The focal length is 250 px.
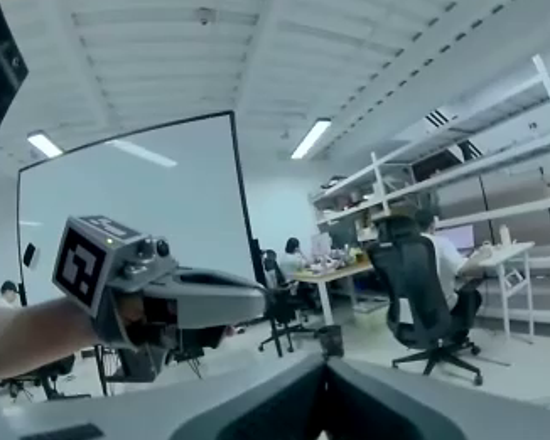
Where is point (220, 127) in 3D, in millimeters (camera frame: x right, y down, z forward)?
(-246, -402, 1086)

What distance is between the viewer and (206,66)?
7.505 ft

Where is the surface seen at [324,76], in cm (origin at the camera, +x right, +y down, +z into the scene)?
(52.8, -166.6, 266.6)

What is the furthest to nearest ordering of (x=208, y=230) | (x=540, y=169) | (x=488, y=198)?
(x=488, y=198)
(x=540, y=169)
(x=208, y=230)

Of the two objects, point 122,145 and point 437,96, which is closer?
point 122,145

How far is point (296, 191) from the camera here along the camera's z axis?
4410 mm

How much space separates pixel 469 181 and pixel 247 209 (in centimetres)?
363.7

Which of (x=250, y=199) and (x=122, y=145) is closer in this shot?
(x=122, y=145)

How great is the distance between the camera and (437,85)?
236.5 centimetres

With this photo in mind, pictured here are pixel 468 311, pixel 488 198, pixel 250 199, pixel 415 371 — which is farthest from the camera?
pixel 250 199

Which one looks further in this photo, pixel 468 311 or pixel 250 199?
pixel 250 199

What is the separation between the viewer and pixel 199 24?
1760mm

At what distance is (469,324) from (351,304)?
247.7 centimetres

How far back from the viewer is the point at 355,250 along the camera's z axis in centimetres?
281.8

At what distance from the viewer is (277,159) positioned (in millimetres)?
4404

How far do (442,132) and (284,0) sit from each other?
1.727 meters

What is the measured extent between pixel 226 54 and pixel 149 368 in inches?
102.53

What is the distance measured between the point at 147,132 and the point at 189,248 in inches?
22.02

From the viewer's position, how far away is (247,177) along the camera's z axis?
13.728ft

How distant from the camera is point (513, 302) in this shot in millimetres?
1604

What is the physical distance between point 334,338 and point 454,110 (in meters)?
5.315

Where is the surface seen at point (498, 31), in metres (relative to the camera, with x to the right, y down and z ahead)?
(2.050, -1.873, 1.505)

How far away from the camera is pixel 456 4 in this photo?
1494 mm
